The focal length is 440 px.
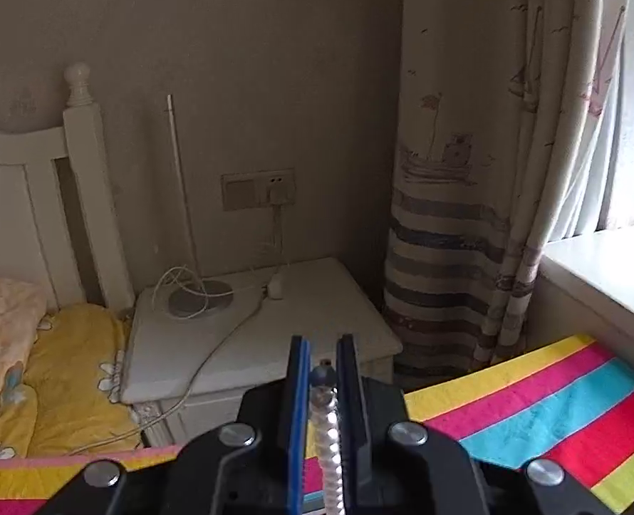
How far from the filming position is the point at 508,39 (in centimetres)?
61.8

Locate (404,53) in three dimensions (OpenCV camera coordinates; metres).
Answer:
(0.171, -0.401, 0.786)

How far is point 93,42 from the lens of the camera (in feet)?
2.607

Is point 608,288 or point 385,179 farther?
point 385,179

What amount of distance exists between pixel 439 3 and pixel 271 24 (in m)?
0.391

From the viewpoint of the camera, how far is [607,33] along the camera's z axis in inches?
17.95

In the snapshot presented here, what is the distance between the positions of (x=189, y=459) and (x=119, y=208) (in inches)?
39.54

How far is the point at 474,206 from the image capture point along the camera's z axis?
2.602 ft

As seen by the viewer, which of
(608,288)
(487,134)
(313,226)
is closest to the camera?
(608,288)

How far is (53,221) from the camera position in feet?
2.922

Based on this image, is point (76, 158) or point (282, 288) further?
point (282, 288)

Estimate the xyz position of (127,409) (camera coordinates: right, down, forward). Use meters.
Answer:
(-0.338, 0.273, 0.702)

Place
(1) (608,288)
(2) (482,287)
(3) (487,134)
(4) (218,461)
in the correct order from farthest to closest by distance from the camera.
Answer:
(2) (482,287) > (3) (487,134) > (1) (608,288) > (4) (218,461)

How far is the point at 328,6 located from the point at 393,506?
3.420 ft

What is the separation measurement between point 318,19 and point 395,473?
3.350 feet

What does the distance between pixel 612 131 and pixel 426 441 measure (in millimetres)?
771

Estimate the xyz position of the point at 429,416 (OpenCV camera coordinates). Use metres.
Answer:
(0.123, 0.175, 0.449)

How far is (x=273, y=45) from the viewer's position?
0.909 metres

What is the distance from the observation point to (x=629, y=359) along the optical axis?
0.473 metres

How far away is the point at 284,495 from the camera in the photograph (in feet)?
0.227

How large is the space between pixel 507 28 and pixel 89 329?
1.019 meters

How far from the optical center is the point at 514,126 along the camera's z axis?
66.2 cm

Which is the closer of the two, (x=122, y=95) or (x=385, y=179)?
(x=122, y=95)
